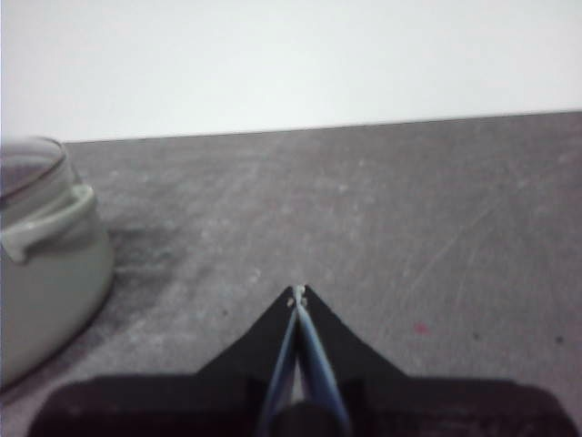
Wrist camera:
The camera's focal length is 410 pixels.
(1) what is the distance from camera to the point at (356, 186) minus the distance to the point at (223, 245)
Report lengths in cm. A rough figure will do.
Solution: 9
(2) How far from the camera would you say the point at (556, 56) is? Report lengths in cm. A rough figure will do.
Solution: 66
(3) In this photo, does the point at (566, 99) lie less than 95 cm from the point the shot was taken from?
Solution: yes
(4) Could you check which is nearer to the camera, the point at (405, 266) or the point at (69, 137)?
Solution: point at (405, 266)
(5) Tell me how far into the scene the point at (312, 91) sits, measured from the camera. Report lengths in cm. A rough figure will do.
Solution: 77
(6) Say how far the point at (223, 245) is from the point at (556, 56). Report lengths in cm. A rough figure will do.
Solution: 61
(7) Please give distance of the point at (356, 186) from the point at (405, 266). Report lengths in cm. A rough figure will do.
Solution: 19
